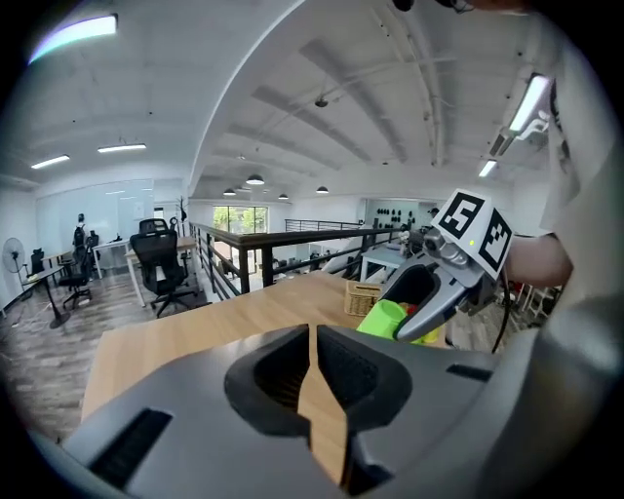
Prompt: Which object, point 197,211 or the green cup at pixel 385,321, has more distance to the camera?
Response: point 197,211

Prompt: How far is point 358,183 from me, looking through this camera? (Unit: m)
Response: about 5.787 m

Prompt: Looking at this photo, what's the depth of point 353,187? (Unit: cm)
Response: about 593.9 cm

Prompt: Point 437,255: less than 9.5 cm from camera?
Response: no

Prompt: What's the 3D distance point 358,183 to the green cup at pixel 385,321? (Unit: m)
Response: about 6.705 m

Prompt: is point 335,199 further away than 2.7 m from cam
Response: yes

